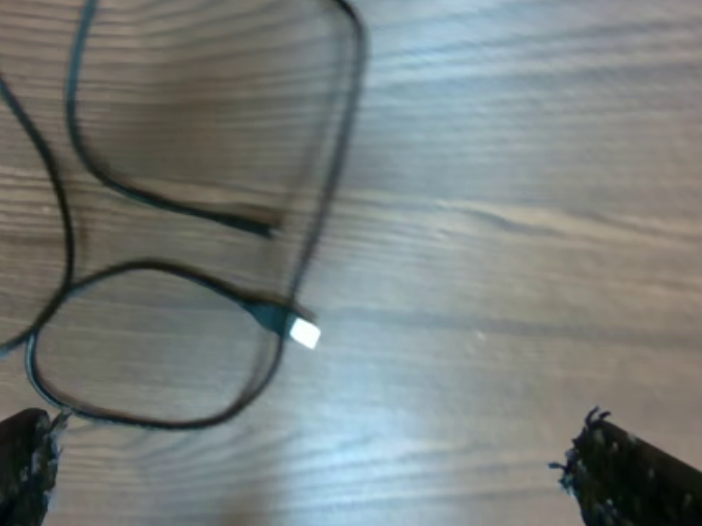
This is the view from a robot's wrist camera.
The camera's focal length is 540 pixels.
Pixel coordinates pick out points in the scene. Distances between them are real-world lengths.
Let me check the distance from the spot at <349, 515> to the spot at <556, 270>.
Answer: 22.1 cm
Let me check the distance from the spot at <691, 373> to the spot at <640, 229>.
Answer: 11.1 cm
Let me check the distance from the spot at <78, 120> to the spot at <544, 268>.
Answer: 28.5 cm
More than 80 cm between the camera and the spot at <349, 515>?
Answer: no
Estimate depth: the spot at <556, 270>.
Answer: 33.2 cm
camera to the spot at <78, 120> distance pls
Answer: 28.7 cm
